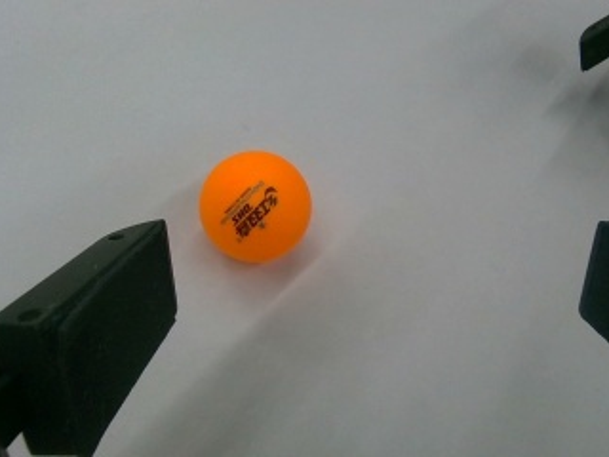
farther from camera: the surface at (x=2, y=46) or the surface at (x=495, y=383)? The surface at (x=2, y=46)
How far off is the ball at (x=255, y=206) from whoever took this picture in cm? No need to be exact. About 13 centimeters
Tell which is farther away: the surface at (x=347, y=206) or the surface at (x=326, y=326). The surface at (x=347, y=206)
Which is nearer to the camera, would you say: the surface at (x=204, y=408) or the surface at (x=575, y=31)? The surface at (x=204, y=408)
What distance is the surface at (x=248, y=244) from the camera at in cm? No need to be exact. About 14 centimeters
I'm wondering how far the ball at (x=255, y=206) is from the surface at (x=347, y=206). Answer in cm. No need to be exact. About 6 centimeters
